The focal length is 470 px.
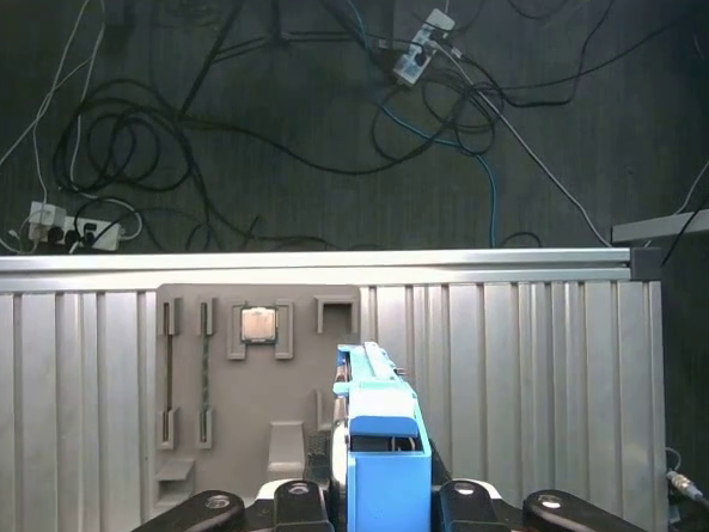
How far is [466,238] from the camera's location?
1.329 meters

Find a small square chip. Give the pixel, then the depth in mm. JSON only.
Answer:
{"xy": [260, 324], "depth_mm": 465}

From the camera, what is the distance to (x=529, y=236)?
134.7cm

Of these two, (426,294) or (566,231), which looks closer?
(426,294)

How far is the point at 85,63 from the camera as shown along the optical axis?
1.238m

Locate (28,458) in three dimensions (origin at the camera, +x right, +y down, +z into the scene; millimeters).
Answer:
(-321, 189, 452)

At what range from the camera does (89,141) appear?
1231 millimetres

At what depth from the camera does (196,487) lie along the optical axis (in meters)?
0.462

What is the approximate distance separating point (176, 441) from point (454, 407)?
28.5 centimetres

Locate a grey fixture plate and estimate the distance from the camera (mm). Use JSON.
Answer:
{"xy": [262, 377], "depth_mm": 473}

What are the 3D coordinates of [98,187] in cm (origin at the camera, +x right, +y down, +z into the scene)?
(-67.3, -20.7, 123.0)

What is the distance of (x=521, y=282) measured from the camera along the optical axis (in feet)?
1.701

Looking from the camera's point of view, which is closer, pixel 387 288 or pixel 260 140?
pixel 387 288

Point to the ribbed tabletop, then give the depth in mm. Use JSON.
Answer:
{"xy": [525, 377], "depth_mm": 513}

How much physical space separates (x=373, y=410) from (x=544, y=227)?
135.0cm

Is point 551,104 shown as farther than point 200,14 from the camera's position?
Yes

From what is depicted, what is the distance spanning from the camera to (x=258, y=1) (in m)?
1.286

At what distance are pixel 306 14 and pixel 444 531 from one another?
1416 millimetres

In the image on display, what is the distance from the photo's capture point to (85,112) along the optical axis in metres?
1.233

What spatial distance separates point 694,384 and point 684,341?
13.2 cm
